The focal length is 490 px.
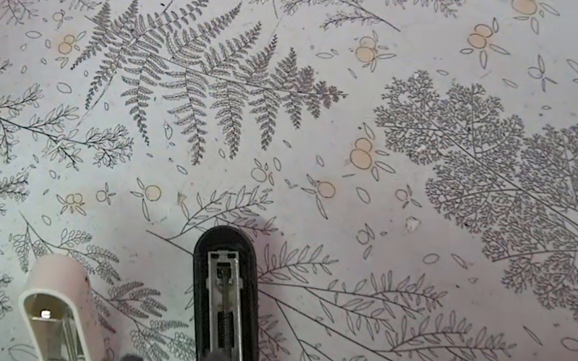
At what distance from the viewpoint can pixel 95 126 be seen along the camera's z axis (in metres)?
0.257

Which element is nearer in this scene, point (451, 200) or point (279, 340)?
point (279, 340)

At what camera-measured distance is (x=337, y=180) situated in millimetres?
261

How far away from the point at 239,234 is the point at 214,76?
0.097 m

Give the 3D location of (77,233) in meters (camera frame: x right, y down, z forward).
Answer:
(-0.109, 0.026, 0.238)

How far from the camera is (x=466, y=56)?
0.292m

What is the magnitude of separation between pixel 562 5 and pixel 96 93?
0.269 meters

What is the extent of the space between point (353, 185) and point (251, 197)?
5.1cm

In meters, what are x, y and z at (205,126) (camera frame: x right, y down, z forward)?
(-0.047, -0.028, 0.263)

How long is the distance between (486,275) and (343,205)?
6.6 centimetres

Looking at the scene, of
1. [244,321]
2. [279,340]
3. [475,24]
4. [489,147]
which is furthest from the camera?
[475,24]

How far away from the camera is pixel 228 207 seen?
25.0 cm

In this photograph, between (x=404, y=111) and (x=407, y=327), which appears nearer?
(x=407, y=327)

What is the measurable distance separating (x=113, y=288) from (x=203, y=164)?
0.074 meters

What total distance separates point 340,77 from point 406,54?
0.039 metres

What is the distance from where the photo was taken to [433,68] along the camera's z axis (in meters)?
0.287

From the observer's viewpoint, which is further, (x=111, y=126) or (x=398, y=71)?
(x=398, y=71)

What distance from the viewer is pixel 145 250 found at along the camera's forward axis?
0.785ft

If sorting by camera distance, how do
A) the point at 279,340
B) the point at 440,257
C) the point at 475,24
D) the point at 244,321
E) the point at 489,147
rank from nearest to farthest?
1. the point at 244,321
2. the point at 279,340
3. the point at 440,257
4. the point at 489,147
5. the point at 475,24

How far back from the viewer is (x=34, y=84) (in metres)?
0.261

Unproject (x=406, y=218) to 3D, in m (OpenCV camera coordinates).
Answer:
(0.052, 0.015, 0.258)

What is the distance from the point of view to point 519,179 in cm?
27.1

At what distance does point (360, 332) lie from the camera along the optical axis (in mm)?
240
